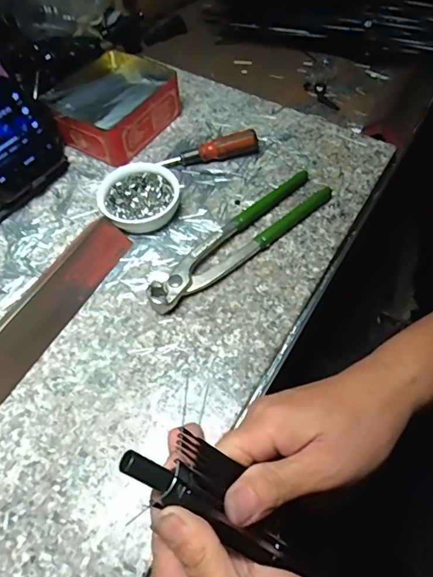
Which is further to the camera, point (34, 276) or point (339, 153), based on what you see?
point (339, 153)

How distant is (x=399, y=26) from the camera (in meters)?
0.535

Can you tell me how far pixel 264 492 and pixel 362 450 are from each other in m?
0.055

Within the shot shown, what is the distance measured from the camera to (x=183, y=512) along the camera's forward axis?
0.708 ft

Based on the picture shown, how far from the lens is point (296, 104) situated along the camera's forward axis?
549 mm

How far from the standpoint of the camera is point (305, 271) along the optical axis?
14.95 inches

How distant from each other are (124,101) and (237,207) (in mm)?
184

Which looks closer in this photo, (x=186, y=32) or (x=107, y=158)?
(x=107, y=158)

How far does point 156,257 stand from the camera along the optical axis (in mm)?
395

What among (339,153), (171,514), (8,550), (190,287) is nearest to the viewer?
(171,514)

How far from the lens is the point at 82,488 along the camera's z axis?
30.3 cm

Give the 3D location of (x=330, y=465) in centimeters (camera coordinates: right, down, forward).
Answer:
(5.8, 8.9, 23.4)

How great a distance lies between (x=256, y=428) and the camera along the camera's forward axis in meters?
0.245

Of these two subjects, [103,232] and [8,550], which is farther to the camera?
[103,232]

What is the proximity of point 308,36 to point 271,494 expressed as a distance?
1.912 ft

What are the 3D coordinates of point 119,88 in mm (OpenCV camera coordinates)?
(-110, -228, 489)

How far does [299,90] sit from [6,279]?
42.3 cm

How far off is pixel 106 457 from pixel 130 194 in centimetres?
22.7

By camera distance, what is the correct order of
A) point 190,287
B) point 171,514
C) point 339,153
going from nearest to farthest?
point 171,514 → point 190,287 → point 339,153

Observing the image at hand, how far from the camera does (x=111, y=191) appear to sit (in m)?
0.415

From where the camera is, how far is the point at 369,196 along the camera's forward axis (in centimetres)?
42.4

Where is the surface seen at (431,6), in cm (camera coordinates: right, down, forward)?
(28.2, -37.0, 53.3)

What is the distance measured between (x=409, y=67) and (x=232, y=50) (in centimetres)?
25.4
